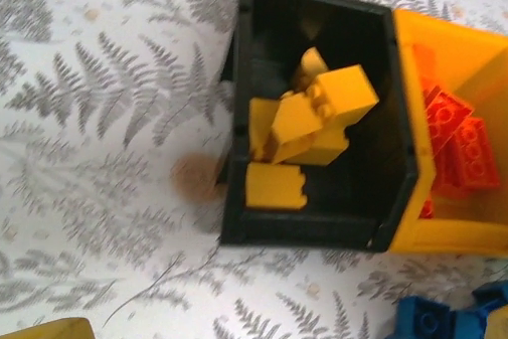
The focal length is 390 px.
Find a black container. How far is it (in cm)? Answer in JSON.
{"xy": [357, 194], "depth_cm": 30.6}
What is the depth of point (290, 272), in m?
0.284
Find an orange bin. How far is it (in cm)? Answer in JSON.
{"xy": [481, 68], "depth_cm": 35.0}
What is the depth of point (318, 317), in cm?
27.9
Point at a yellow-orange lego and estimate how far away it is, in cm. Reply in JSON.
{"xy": [273, 184], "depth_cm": 26.6}
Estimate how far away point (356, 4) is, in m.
0.287
